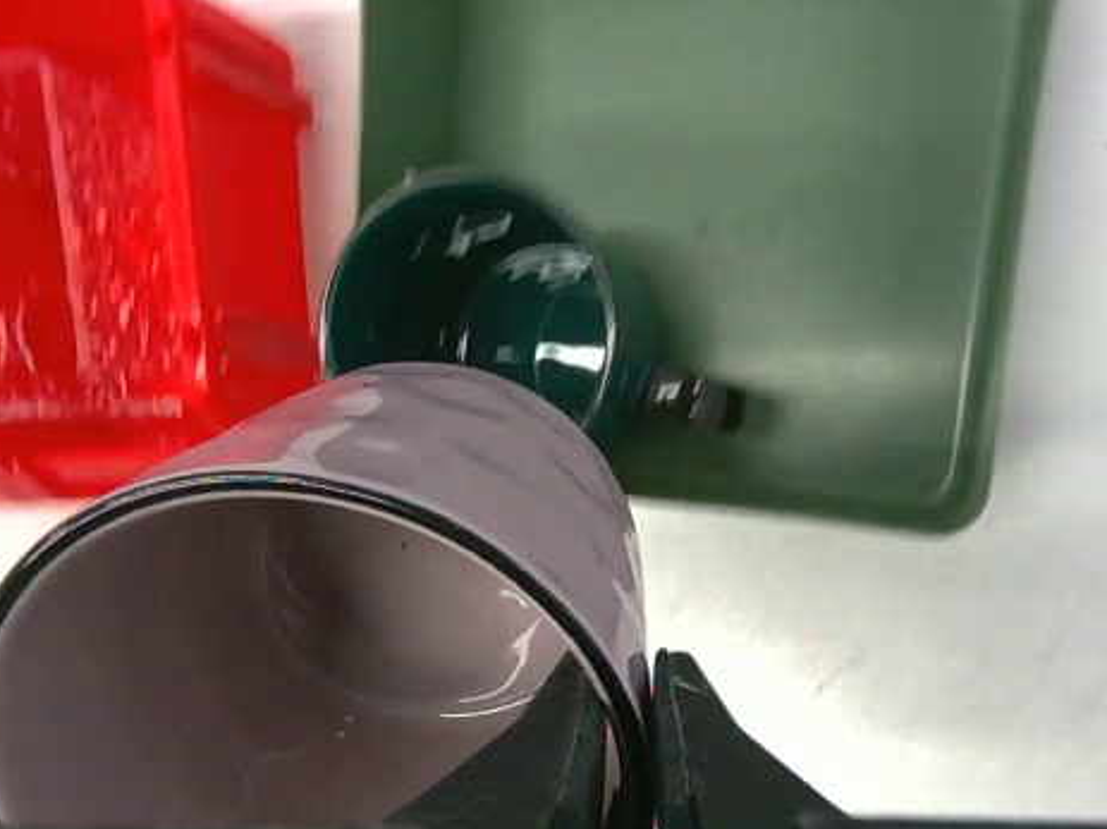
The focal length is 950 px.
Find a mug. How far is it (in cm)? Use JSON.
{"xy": [292, 624], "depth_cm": 17.5}
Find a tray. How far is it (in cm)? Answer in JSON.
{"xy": [797, 146], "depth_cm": 31.1}
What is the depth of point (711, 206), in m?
0.320
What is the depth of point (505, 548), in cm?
11.2
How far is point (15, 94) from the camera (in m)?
0.321
